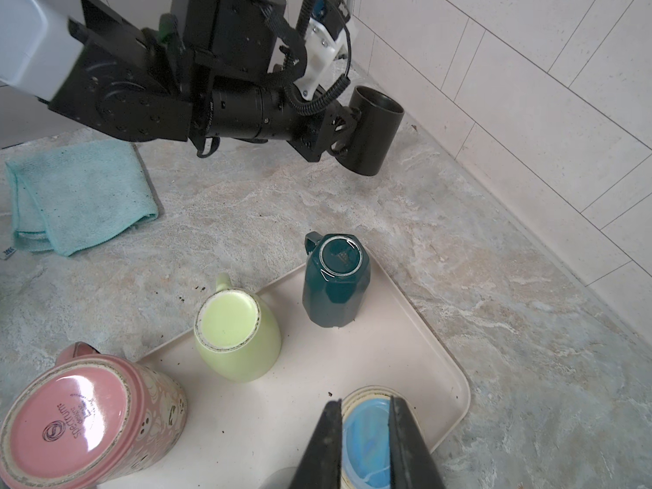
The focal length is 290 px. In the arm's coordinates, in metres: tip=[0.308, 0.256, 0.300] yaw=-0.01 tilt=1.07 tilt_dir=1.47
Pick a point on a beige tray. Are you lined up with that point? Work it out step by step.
Beige tray: at (250, 423)
Where the gripper would land if lowered straight down: (317, 450)
Gap right in the image: about -0.075 m
Gap up in the image: about 0.023 m
Image right, in the arm's axes = (cos(yaw), sin(yaw)) = (cos(-0.01), sin(-0.01)) = (1.000, -0.010)
Image up, in the arm's axes = (-sin(yaw), cos(yaw)) = (0.010, 1.000)
Move = gap right * image right + gap up * image up = -0.075 * (1.000, -0.010) + 0.023 * (0.010, 1.000) = (-0.075, 0.024) m
New position = tip + move = (0.308, 0.256) + (-0.075, 0.024) = (0.233, 0.280) m
Distance to move = sqrt((-0.075)^2 + 0.024^2) = 0.079 m
Lined up (within 0.02 m)? 0.079 >= 0.02, so no
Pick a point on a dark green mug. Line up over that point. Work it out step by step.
Dark green mug: at (337, 271)
Where the gripper would land if lowered straight down: (317, 450)
Gap right in the image: about 0.003 m
Gap up in the image: about 0.144 m
Image right, in the arm's axes = (cos(yaw), sin(yaw)) = (cos(-0.01), sin(-0.01)) = (1.000, -0.010)
Image up, in the arm's axes = (-sin(yaw), cos(yaw)) = (0.010, 1.000)
Move = gap right * image right + gap up * image up = 0.003 * (1.000, -0.010) + 0.144 * (0.010, 1.000) = (0.004, 0.144) m
New position = tip + move = (0.308, 0.256) + (0.004, 0.144) = (0.312, 0.400) m
Distance to move = sqrt(0.004^2 + 0.144^2) = 0.144 m
Lined up already (within 0.02 m)? 0.144 >= 0.02, so no
